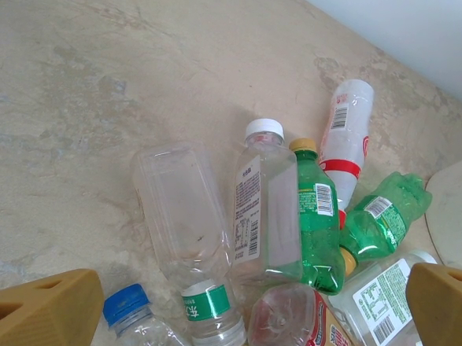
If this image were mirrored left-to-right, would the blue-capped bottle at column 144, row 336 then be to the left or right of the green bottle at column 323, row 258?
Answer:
Right.
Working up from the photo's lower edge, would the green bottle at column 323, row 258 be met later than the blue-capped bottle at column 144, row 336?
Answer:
Yes.
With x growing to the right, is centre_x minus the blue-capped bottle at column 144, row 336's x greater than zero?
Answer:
Yes.
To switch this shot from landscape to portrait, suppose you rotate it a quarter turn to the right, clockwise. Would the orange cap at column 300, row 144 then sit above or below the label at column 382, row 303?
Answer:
Above.
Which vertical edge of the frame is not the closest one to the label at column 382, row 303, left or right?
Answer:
Left.
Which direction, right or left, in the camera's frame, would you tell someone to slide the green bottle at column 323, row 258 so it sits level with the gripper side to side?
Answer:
Left.
